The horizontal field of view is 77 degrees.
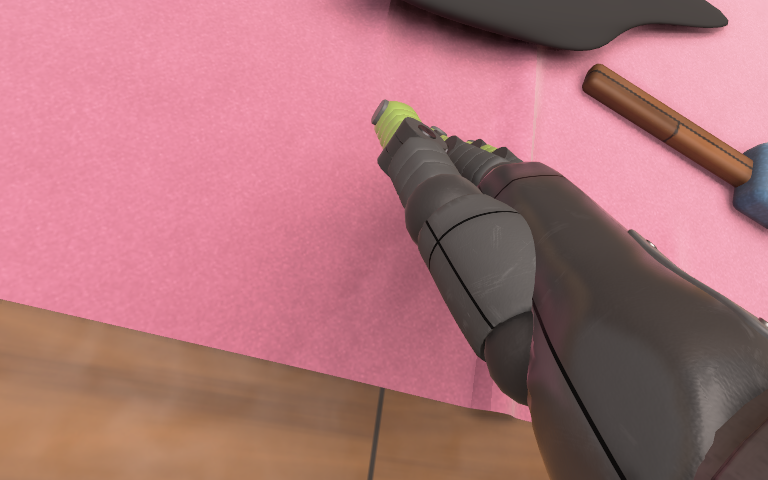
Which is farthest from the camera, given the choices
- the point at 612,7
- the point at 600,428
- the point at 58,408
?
the point at 612,7

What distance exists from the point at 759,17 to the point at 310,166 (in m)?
0.45

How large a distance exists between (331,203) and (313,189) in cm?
1.2

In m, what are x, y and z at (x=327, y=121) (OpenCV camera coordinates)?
(-0.031, -0.065, 0.264)

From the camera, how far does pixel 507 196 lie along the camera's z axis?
0.399 feet

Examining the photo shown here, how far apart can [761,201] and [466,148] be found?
0.27m

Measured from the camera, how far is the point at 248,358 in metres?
0.21

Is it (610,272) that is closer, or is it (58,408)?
(610,272)

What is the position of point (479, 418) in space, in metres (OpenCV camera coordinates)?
(0.047, 0.088, 0.237)

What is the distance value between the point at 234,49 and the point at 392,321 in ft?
0.55

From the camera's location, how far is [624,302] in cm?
8.0

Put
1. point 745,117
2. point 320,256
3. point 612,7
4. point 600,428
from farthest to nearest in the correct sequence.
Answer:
point 745,117 → point 612,7 → point 320,256 → point 600,428

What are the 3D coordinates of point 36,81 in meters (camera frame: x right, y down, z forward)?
(-0.162, -0.074, 0.224)

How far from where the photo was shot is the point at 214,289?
219mm

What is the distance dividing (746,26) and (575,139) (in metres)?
0.25

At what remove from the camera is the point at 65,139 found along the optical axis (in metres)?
0.22

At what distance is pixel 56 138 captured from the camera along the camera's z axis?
0.22 m

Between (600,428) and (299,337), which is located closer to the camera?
(600,428)

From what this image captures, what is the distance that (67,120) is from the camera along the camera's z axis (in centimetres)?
22.3

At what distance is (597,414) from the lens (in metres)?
0.07

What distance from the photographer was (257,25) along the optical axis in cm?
27.0

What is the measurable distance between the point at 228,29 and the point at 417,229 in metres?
0.20

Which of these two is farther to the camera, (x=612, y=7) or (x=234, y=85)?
(x=612, y=7)
